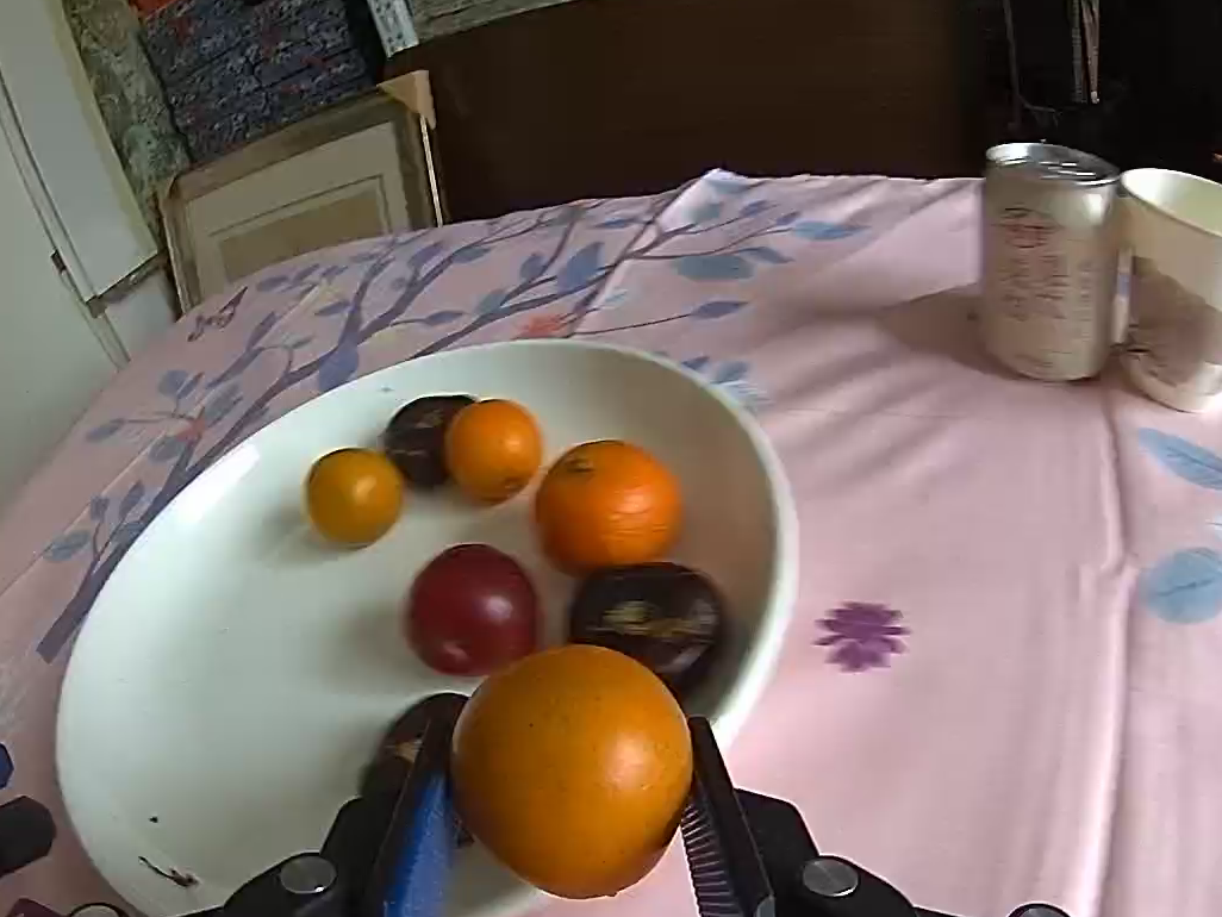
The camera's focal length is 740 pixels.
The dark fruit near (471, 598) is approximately 3.7 cm in width.
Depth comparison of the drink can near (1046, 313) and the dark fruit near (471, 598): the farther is the drink can.
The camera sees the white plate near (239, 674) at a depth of 24.3 cm.
